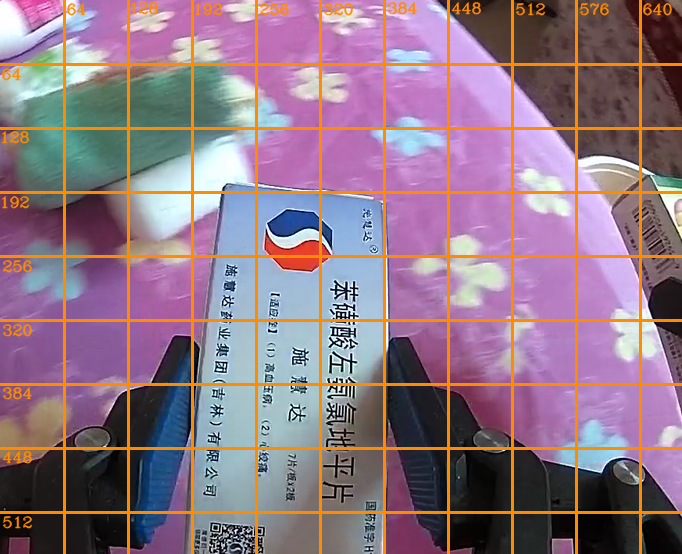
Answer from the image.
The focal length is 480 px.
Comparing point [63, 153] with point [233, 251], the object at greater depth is point [63, 153].
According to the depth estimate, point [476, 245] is 26 centimeters from the camera.
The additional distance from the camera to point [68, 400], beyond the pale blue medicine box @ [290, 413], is 7 centimeters.
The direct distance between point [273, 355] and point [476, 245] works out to 17 centimeters.
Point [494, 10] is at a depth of 138 centimeters.
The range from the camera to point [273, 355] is 11 centimeters.
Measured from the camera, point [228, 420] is 10 centimeters away.
